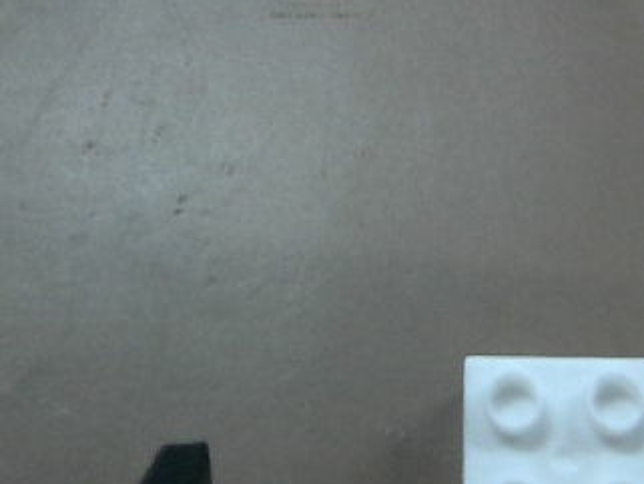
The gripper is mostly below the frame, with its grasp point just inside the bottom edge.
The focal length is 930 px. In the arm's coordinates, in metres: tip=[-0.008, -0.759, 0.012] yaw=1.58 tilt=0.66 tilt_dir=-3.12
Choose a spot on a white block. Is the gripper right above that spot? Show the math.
White block: pixel (566, 472)
Going straight down, the gripper lands at: (490, 462)
Offset right in the image ≈ 0.011 m
Offset up in the image ≈ -0.005 m
Image right, in the arm's axes = (cos(yaw), sin(yaw)) = (cos(1.58), sin(1.58)) = (-0.009, 1.000)
Image up, in the arm's axes = (-sin(yaw), cos(yaw)) = (-1.000, -0.009)
Move = offset right · image right + offset up · image up = 0.011 · (-0.009, 1.000) + (-0.005) · (-1.000, -0.009) = (0.005, 0.011) m
New position = tip + move = (-0.008, -0.759) + (0.005, 0.011) = (-0.003, -0.748) m
Distance to move = √(0.005² + 0.011²) = 0.012 m
Lined up (within 0.02 m)? 0.012 < 0.02, so yes
